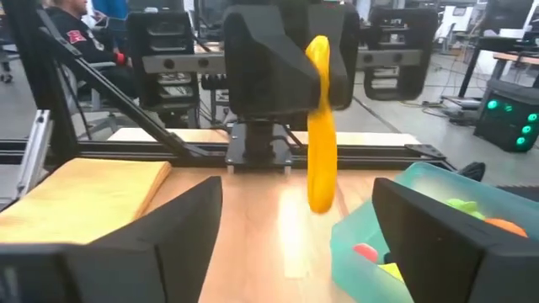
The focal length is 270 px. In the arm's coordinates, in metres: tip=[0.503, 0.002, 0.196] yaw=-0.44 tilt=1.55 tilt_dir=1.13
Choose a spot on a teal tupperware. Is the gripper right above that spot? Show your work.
Teal tupperware: pixel (355, 273)
Going straight down, the gripper lands: below the picture
Offset right in the picture ≈ 0.086 m
Offset up in the picture ≈ 0.117 m
Picture right, in the arm's axes = (cos(yaw), sin(yaw)) = (cos(-0.44), sin(-0.44)) = (0.905, -0.426)
Picture up, in the arm's axes = (-sin(yaw), cos(yaw)) = (0.426, 0.905)
Move = offset right × picture right + offset up × picture up = 0.086 × (0.905, -0.426) + 0.117 × (0.426, 0.905) = (0.128, 0.069) m
New position = tip + move = (0.503, 0.002) + (0.128, 0.069) = (0.631, 0.071) m
Length of the move = √(0.128² + 0.069²) = 0.145 m
Lined up (within 0.02 m)? 0.145 ≥ 0.02, so no
